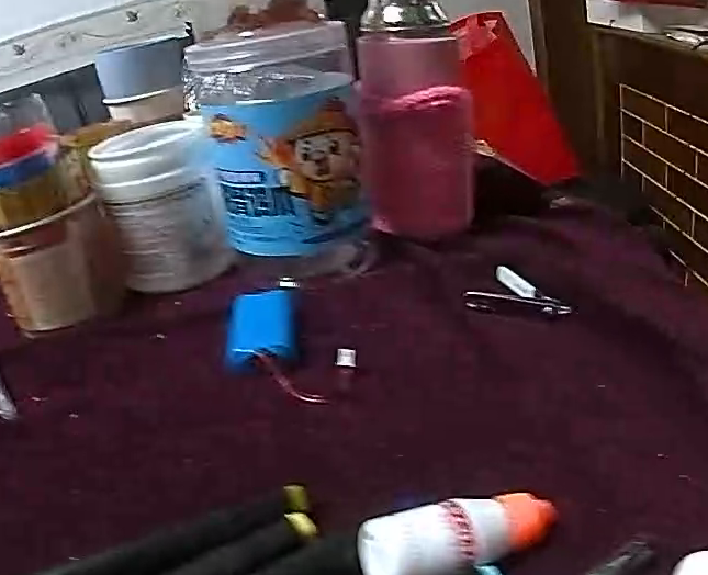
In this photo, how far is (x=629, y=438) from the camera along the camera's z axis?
0.276 metres

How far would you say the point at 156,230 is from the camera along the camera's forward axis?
43.4cm

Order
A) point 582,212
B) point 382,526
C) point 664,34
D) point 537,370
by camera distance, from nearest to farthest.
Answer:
point 382,526, point 537,370, point 582,212, point 664,34

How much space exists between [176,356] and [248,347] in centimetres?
5.6

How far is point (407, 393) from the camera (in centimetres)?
32.1

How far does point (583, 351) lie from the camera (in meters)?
0.339

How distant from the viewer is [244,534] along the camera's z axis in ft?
0.762

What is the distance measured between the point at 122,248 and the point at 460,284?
0.726 ft

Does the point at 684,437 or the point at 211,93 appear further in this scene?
the point at 211,93

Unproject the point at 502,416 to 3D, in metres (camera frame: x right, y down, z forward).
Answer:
(0.068, 0.056, 0.299)

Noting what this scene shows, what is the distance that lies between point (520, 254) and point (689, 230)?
30.90 inches

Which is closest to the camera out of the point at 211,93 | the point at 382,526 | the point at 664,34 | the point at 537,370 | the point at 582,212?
the point at 382,526

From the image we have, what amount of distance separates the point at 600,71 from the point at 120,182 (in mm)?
1173

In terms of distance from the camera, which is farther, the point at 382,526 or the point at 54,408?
the point at 54,408

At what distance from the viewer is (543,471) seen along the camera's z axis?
0.870 ft

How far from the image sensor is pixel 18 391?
0.361 metres

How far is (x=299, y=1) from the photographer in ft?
1.280

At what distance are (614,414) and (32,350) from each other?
13.67 inches

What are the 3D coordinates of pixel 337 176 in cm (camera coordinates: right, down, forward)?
(-0.9, -6.8, 41.0)

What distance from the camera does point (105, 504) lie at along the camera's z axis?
0.880ft

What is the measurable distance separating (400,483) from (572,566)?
8.0 centimetres

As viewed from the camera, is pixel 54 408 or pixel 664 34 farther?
pixel 664 34

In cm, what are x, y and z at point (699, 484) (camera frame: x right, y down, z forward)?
(14.7, 7.2, 24.6)
